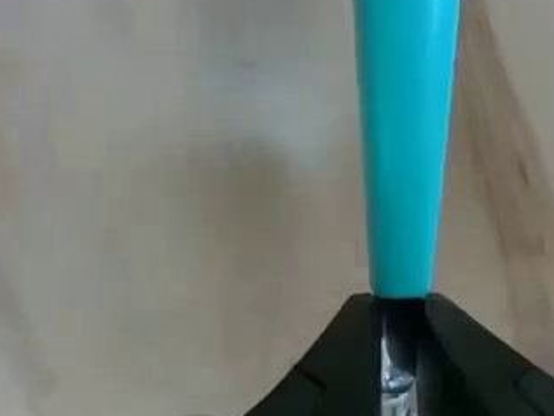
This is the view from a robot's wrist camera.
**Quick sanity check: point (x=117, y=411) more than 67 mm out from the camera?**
Yes.

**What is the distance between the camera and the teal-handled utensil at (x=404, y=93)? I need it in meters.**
0.082 m.

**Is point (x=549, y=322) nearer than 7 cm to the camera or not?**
No.

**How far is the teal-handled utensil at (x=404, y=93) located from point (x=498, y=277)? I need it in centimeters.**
6.3 cm.

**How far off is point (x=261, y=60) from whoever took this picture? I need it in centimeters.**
12.5 cm.

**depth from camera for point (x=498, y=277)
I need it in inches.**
4.9 in.

